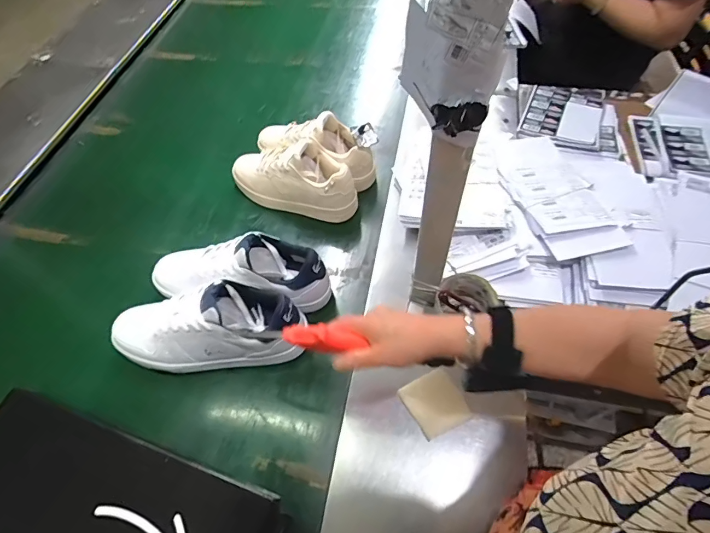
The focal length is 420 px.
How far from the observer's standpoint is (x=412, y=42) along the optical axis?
1.119 feet

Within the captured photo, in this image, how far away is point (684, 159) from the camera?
780mm

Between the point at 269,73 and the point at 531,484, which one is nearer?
the point at 531,484

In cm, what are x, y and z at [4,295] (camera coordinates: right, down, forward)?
(-73.6, 6.1, 88.0)

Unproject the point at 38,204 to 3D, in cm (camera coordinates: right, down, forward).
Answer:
(-65.7, -12.9, 86.9)

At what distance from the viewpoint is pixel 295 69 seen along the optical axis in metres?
1.069

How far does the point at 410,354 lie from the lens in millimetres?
418

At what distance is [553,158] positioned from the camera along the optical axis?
79.3cm

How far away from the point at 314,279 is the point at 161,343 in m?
0.234

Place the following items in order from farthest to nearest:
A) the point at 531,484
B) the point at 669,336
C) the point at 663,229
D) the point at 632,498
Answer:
the point at 663,229
the point at 531,484
the point at 669,336
the point at 632,498

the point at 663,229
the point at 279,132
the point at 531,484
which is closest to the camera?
the point at 531,484

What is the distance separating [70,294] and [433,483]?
0.905 metres

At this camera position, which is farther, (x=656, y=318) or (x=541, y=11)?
(x=541, y=11)

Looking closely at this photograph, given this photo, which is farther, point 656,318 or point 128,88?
point 128,88

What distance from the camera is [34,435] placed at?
49.5cm

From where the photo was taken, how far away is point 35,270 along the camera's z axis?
911 millimetres

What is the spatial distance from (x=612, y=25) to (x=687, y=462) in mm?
1266

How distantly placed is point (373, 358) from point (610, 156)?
680 millimetres

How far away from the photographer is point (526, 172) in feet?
2.481

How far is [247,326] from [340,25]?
1.006m

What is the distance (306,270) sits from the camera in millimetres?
613

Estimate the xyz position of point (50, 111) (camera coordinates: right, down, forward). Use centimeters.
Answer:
(-68.7, -34.8, 94.4)

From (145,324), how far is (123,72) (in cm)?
79.2
